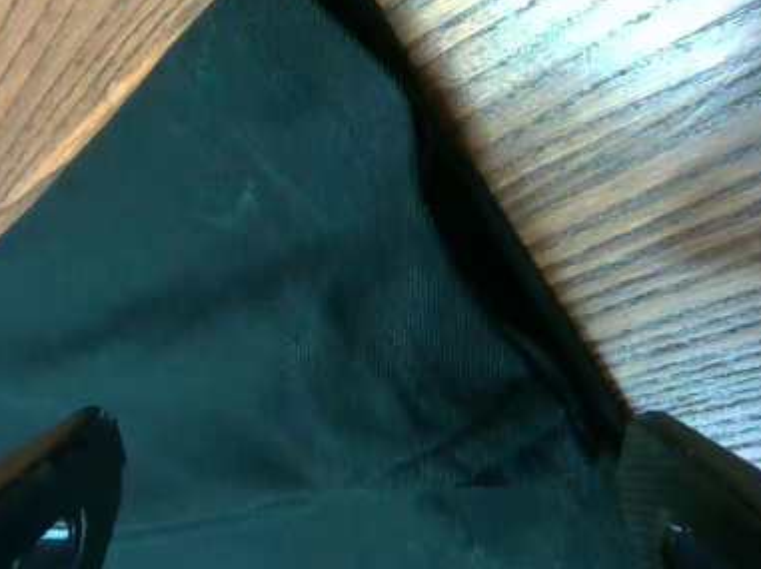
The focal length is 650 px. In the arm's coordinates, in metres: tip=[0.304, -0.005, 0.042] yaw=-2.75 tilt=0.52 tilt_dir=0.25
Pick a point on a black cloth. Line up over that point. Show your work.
Black cloth: pixel (262, 286)
Where the gripper would land: (446, 351)
Gap right in the image: about -0.055 m
Gap up in the image: about -0.008 m (as if seen from straight overhead; perspective puts the point's pixel above the landing spot)
Image right, in the arm's axes = (cos(yaw), sin(yaw)) = (cos(-2.75), sin(-2.75)) = (-0.924, -0.382)
Image up, in the arm's axes = (-sin(yaw), cos(yaw)) = (0.382, -0.924)
Move = gap right * image right + gap up * image up = -0.055 * (-0.924, -0.382) + (-0.008) * (0.382, -0.924) = (0.048, 0.028) m
Target = tip + move = (0.304, -0.005) + (0.048, 0.028) = (0.352, 0.023) m
Length of the move = sqrt(0.048^2 + 0.028^2) = 0.056 m
Lined up before the move (within 0.02 m)? 0.056 >= 0.02, so no
